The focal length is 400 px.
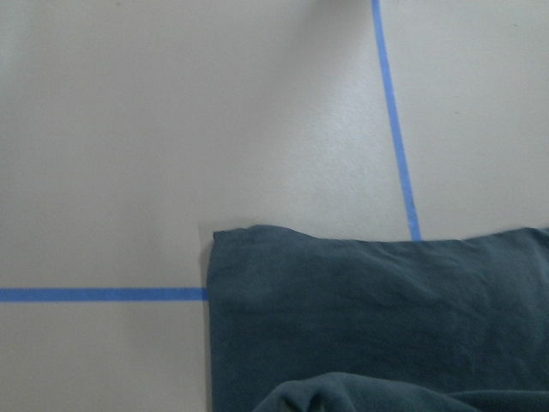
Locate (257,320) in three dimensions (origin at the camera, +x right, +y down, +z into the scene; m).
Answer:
(-0.013, 0.086, 0.308)

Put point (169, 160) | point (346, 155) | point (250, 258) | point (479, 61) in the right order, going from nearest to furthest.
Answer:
point (250, 258), point (169, 160), point (346, 155), point (479, 61)

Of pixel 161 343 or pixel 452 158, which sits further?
pixel 452 158

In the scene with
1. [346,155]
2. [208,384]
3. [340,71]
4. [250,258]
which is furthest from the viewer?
[340,71]

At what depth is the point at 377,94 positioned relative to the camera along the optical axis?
0.413m

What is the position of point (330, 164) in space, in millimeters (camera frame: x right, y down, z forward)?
(52, -41, 375)

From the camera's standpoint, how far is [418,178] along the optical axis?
0.385 m

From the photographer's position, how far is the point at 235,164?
0.358 metres

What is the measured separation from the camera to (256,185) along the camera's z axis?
354 mm

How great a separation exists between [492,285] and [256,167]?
23.4cm

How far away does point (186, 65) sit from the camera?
0.387 meters

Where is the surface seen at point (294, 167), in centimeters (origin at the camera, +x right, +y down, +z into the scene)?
(1.8, -3.7, 36.7)

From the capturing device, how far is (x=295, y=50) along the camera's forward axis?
1.364 feet

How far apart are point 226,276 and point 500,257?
25.0 centimetres

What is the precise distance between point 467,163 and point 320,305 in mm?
215

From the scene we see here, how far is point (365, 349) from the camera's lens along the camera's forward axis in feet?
1.035

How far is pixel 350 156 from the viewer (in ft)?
1.251

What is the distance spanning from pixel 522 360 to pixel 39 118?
0.460 m

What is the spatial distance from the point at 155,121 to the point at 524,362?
380 millimetres

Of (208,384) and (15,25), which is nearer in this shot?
(208,384)

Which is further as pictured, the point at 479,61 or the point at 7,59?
the point at 479,61

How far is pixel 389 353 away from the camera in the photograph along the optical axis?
0.318m

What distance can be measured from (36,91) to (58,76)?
2.3 cm
